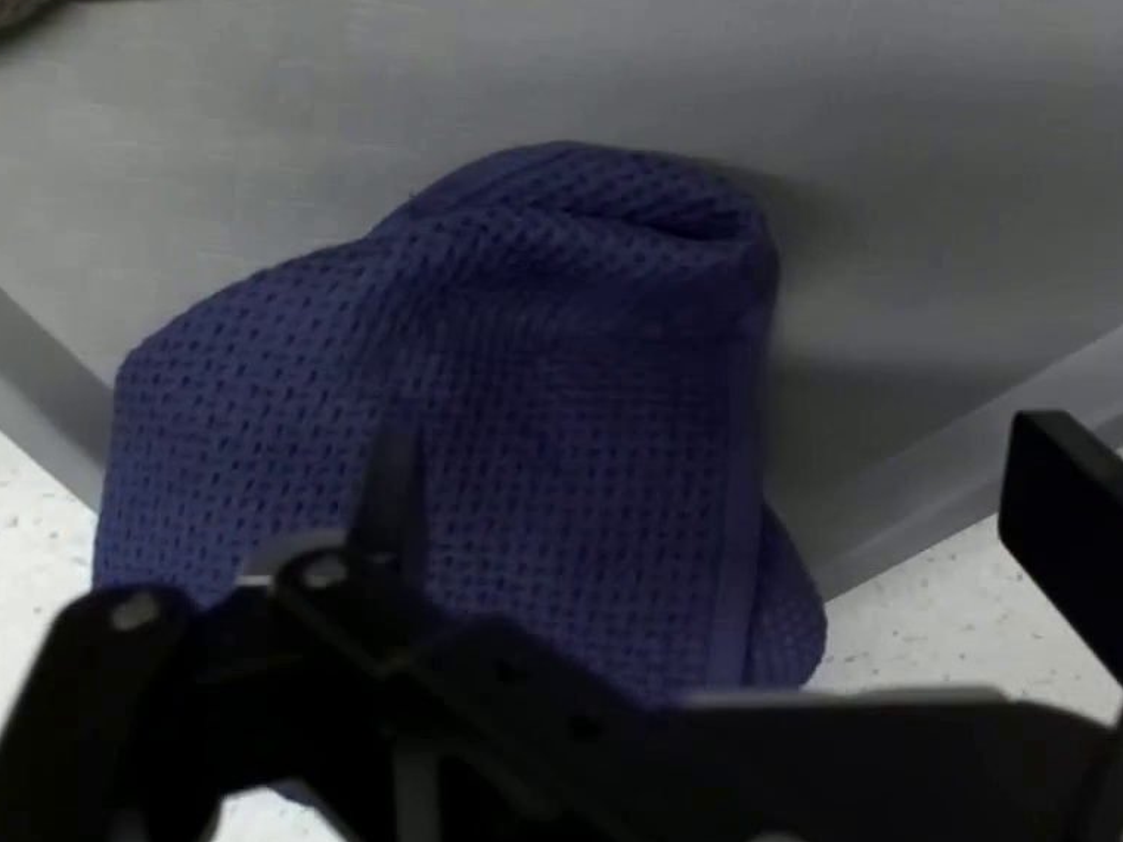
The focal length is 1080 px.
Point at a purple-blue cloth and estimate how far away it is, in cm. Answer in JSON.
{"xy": [533, 326], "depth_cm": 23.9}
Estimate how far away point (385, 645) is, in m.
0.098
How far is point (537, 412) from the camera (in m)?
0.233
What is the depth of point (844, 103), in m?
0.242
